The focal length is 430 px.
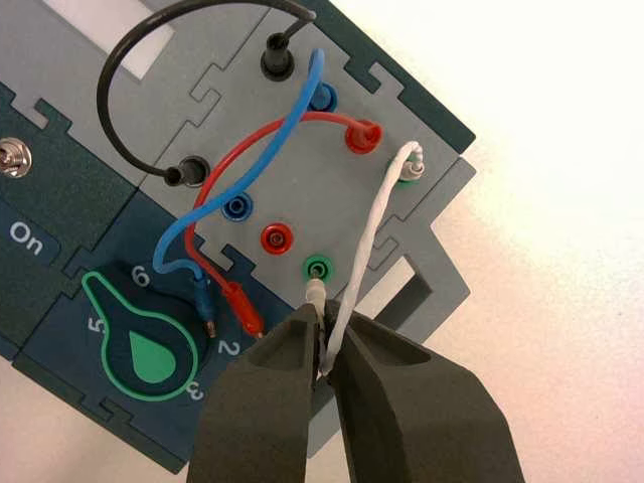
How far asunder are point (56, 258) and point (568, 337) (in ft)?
1.05

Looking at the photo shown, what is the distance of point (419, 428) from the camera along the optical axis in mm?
72

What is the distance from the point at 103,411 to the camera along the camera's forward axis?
203 millimetres

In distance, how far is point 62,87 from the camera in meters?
0.17

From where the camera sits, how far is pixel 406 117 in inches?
7.12

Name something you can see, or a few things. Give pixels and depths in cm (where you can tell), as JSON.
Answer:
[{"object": "green knob", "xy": [142, 347], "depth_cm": 17.5}, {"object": "black wire", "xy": [103, 93]}, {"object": "white wire", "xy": [371, 227]}]

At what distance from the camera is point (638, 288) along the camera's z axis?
0.30 meters

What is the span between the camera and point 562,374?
0.31 metres

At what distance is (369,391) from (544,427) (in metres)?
0.30

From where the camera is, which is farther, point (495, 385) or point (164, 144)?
point (495, 385)

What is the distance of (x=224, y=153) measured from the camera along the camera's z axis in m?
0.18

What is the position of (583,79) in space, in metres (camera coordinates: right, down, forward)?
(0.158, -0.098, 0.267)

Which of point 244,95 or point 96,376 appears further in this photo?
point 96,376

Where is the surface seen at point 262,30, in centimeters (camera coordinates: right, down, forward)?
(-2.4, -8.5, 17.0)

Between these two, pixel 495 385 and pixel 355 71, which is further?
pixel 495 385

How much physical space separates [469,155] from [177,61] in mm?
184

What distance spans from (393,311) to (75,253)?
0.15 m

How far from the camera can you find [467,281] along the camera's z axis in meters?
0.29
